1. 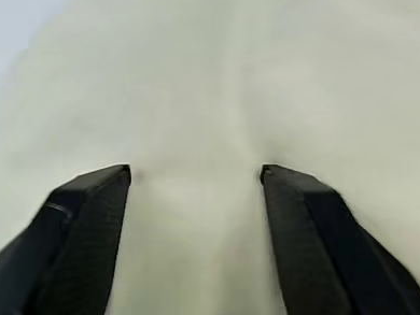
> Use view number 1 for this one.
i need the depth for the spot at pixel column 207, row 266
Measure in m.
0.091 m.
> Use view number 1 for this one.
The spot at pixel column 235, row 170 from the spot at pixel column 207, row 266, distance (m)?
0.029 m.
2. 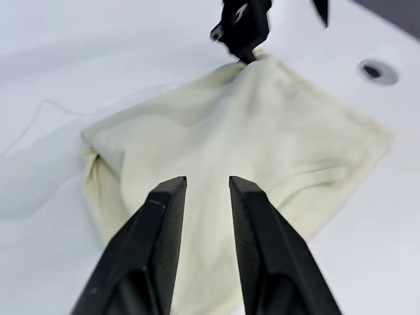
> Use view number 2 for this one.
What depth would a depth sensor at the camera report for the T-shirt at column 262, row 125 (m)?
0.241 m.
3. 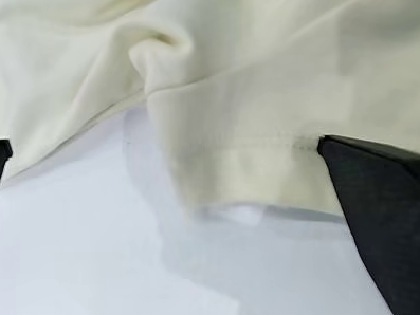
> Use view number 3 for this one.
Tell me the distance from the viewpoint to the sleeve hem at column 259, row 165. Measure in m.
0.103 m.
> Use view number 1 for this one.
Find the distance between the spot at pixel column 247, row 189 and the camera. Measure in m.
0.096 m.
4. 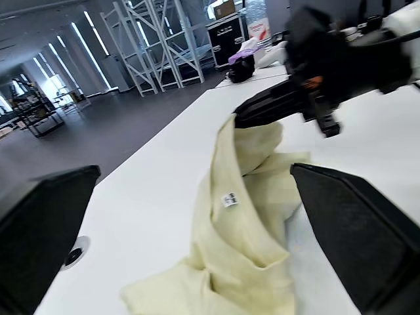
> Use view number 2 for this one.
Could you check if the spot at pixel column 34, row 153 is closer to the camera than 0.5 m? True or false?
True.
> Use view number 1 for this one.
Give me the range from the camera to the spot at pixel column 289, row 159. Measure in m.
0.096 m.
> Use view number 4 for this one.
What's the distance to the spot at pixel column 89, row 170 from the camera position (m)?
0.087 m.
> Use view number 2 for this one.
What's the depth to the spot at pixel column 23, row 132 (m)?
0.234 m.
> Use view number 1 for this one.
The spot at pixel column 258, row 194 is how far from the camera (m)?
0.096 m.
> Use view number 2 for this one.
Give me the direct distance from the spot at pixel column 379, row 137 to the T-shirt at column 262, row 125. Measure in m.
0.147 m.
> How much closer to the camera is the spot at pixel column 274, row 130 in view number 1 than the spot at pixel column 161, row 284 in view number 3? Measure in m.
0.027 m.
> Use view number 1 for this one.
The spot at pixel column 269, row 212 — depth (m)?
0.091 m.
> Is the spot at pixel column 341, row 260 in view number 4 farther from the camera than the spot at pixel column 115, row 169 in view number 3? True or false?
False.
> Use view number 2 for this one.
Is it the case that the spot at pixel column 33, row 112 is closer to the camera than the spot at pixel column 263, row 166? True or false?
False.
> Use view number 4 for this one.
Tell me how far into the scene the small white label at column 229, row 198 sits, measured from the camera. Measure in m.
0.209 m.
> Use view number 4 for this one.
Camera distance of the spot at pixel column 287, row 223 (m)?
0.252 m.
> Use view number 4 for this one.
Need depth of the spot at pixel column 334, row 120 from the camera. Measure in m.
0.199 m.
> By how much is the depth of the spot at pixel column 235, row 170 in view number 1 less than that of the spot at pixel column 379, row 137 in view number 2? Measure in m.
0.148 m.
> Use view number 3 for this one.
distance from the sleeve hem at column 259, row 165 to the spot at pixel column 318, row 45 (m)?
0.041 m.
